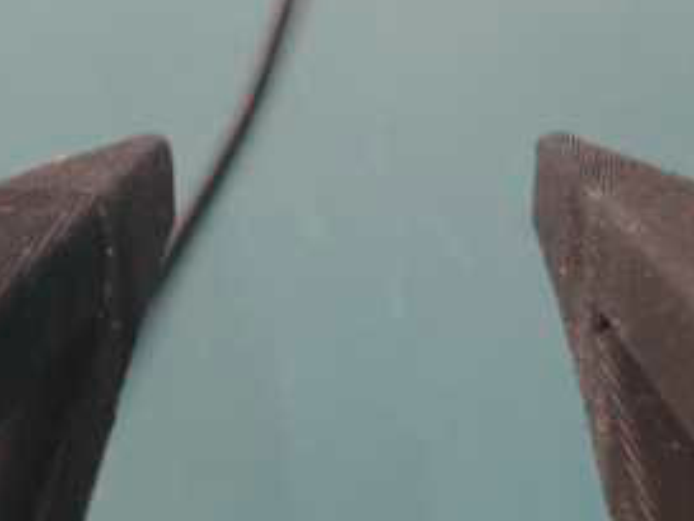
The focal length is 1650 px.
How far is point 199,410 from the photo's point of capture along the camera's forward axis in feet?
1.041

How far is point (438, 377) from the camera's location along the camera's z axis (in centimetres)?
32.2

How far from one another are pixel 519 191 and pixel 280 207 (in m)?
0.049

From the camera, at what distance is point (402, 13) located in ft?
1.163

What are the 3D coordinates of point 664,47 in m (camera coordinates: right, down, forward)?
(0.068, -0.046, 0.352)

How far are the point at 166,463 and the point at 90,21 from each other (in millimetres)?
97

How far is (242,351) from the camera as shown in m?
0.323

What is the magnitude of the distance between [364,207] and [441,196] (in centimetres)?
1.6

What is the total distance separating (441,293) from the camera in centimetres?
33.0

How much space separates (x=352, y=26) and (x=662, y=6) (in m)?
0.068

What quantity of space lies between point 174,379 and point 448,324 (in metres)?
0.055

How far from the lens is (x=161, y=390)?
321 mm

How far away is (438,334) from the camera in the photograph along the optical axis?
326mm

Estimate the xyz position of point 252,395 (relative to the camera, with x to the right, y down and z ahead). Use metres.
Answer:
(-0.018, 0.026, 0.318)

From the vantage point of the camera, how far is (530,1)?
14.06 inches

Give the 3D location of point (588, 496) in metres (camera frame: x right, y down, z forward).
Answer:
(0.045, 0.044, 0.312)

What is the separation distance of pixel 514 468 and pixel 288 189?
0.074 metres

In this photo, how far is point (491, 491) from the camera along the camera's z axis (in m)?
0.310
